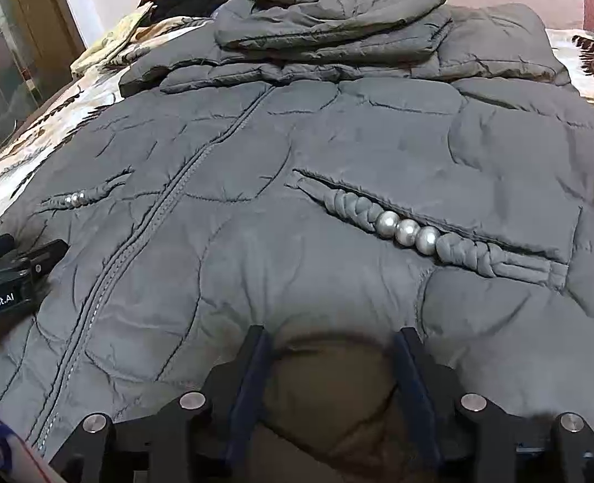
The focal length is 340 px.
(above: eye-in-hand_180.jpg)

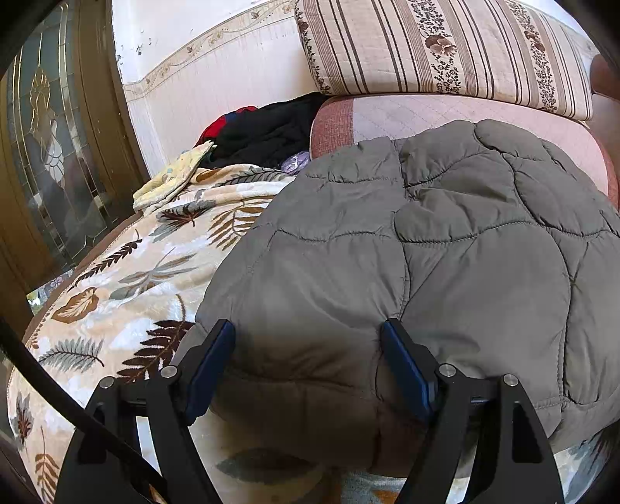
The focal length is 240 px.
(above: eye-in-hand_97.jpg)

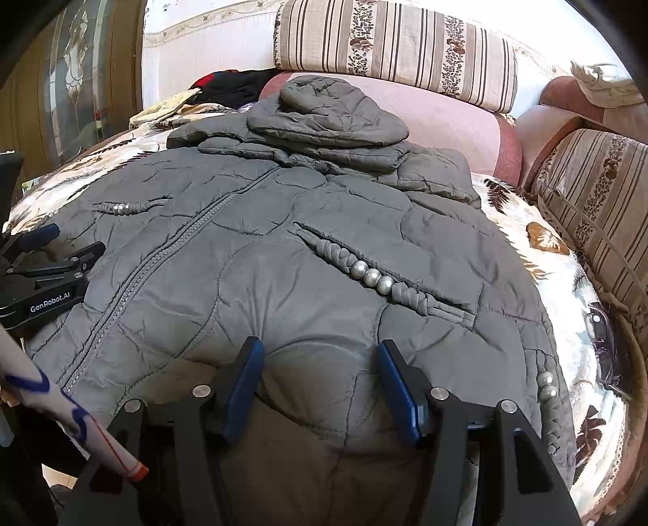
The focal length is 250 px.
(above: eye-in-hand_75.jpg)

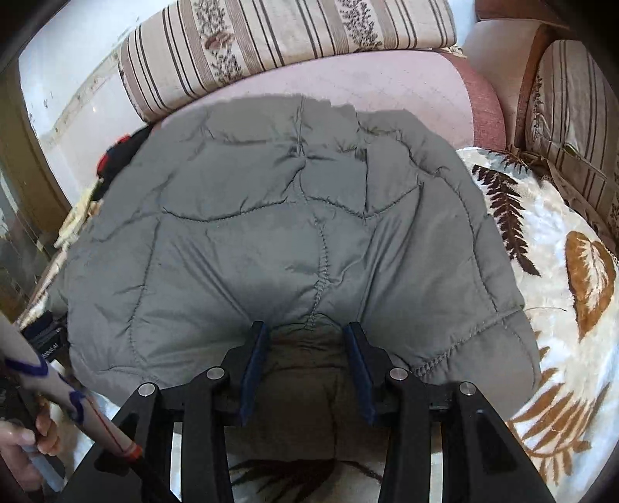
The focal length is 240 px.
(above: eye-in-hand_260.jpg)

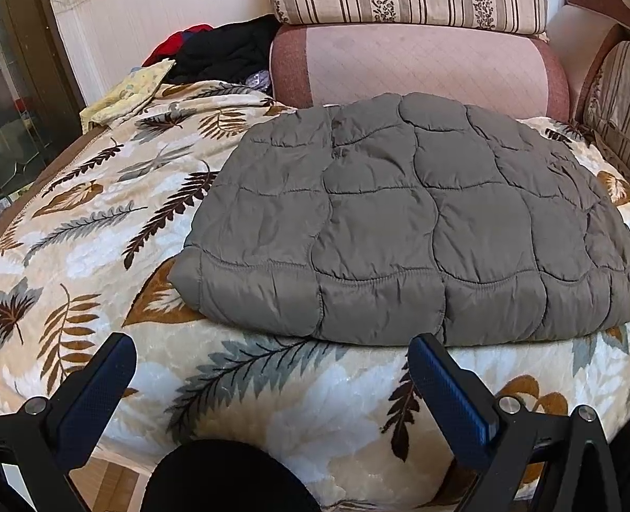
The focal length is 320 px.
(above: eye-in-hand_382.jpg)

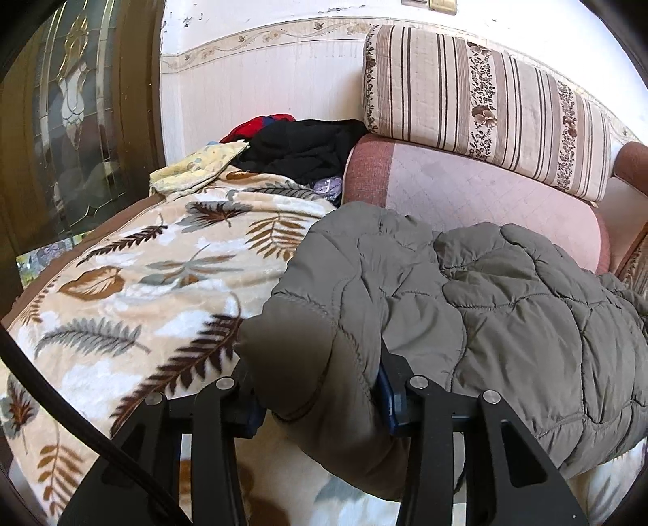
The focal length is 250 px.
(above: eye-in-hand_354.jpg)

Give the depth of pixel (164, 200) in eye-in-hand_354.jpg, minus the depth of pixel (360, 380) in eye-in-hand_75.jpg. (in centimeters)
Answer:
44.2 centimetres
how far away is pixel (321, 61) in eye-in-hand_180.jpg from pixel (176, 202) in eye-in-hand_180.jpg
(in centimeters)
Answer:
18.2 centimetres
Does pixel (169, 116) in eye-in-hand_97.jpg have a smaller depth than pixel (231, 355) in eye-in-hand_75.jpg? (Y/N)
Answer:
N
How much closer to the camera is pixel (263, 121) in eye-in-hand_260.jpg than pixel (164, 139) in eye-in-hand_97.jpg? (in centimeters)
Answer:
65.8 centimetres
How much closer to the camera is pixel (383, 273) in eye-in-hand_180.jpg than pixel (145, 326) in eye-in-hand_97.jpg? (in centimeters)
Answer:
8.3 centimetres
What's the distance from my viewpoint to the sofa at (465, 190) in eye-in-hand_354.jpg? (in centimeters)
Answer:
43.6 centimetres
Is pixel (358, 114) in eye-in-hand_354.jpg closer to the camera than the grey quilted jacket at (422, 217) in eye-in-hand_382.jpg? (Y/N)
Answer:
N
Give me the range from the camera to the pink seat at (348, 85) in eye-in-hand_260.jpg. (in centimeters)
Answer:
30.5 centimetres
